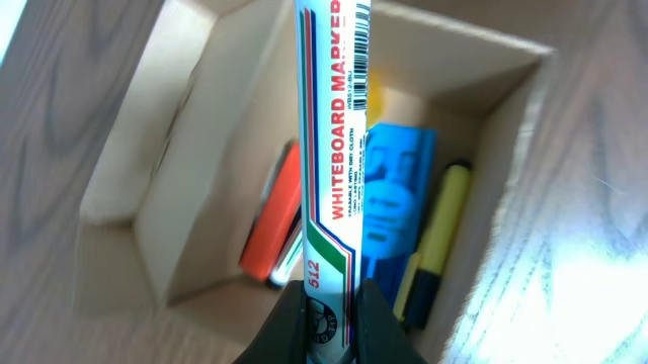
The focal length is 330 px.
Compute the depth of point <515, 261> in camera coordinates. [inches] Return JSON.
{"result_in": 9.3}
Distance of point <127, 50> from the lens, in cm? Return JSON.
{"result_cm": 31.4}
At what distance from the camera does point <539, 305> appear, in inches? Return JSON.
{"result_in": 9.1}
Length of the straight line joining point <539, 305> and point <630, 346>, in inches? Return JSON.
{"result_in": 2.3}
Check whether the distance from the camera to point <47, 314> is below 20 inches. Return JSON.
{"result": true}
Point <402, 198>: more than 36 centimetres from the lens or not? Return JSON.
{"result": false}
